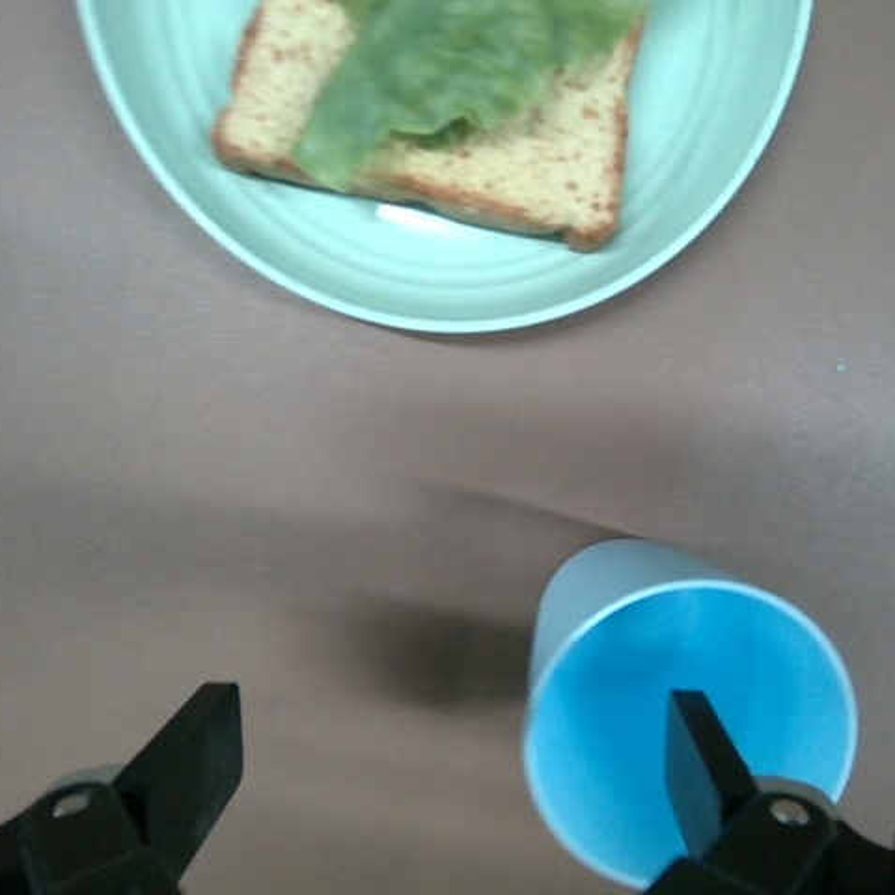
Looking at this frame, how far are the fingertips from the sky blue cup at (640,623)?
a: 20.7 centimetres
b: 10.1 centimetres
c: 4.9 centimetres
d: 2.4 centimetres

b

